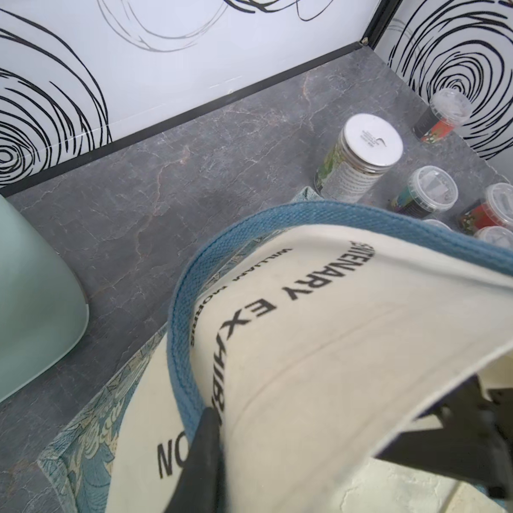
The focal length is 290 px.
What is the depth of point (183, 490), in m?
0.063
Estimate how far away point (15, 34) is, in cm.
29.8
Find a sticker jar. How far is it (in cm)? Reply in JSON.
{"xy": [366, 152], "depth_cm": 37.5}
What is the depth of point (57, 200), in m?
0.388
